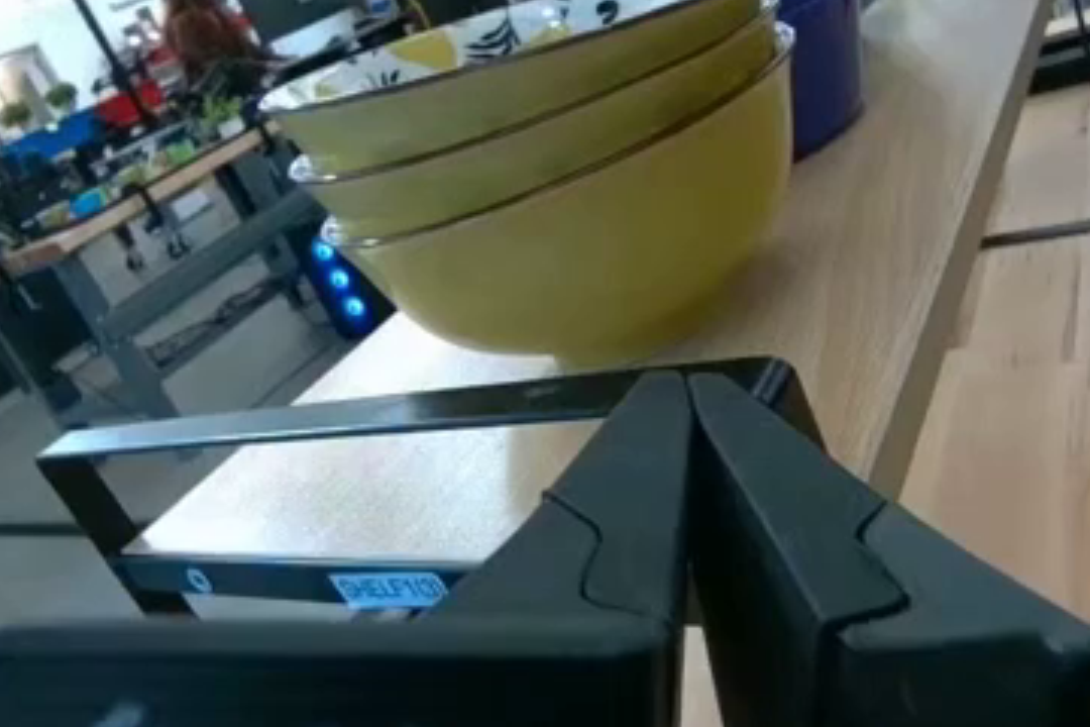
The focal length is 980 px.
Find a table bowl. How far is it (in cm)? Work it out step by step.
Location: (579, 277)
Edge pixels: (410, 316), (785, 177)
Size in the image = √((785 - 410)² + (316 - 177)²) = 400 px
True size ≈ 9.0 cm
Depth = focal length · true size / size in the image = 980 · 9.0 / 400 = 22.1 cm
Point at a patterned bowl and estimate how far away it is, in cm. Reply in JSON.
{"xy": [498, 68], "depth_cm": 18.0}
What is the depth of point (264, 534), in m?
0.217
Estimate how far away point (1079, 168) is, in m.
0.570
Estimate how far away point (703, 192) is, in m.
0.206
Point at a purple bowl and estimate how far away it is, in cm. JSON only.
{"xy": [828, 56], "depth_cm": 31.6}
